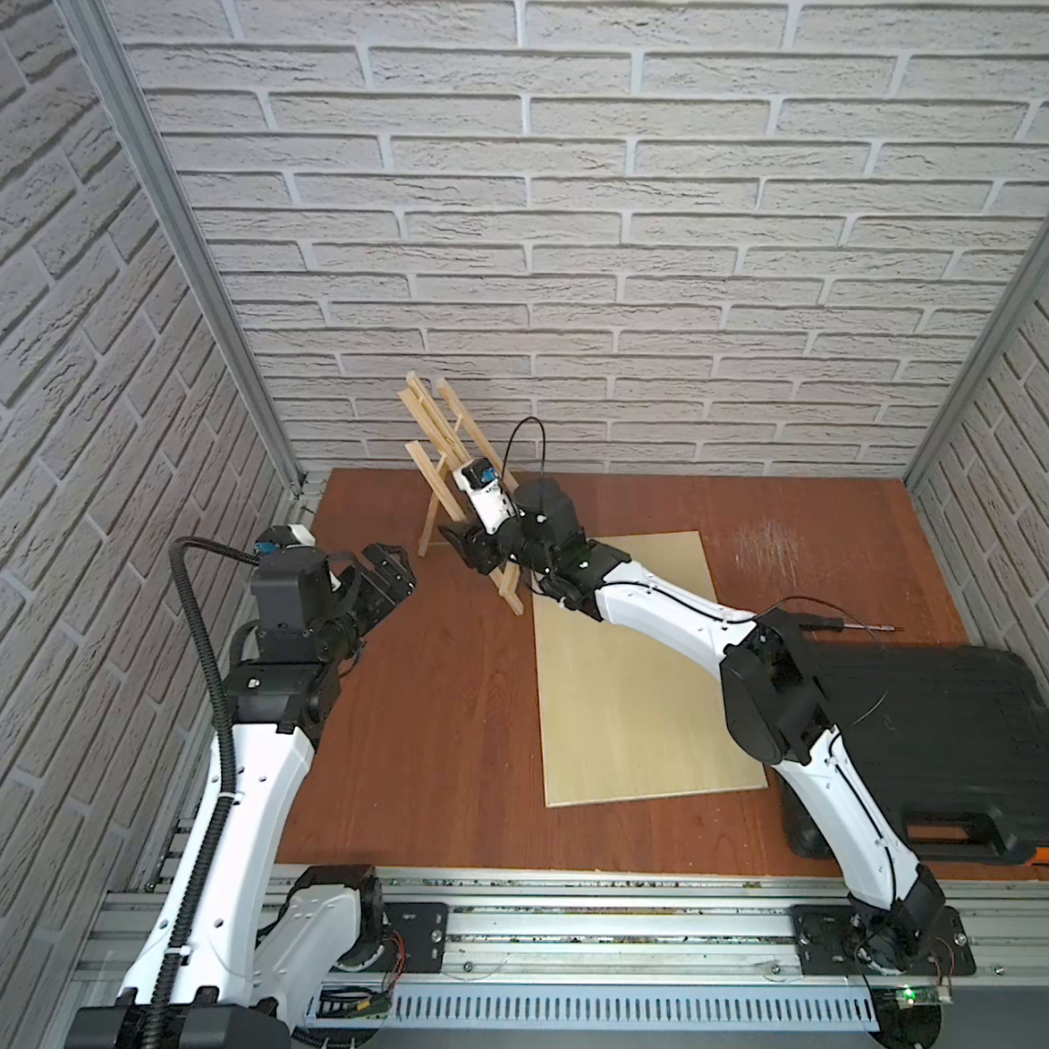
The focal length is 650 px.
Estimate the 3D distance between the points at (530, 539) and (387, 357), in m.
0.497
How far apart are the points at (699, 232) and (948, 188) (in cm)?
32.7
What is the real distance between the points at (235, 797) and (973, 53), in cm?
106.0
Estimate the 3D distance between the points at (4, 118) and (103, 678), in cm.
58.3
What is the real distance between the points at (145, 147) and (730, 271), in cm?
78.1
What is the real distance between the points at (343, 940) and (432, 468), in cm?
53.5
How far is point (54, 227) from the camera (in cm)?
67.9
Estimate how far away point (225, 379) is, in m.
1.037
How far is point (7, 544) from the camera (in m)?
0.624
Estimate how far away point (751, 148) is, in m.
0.822
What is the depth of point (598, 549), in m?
0.763
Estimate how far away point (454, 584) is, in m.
1.071
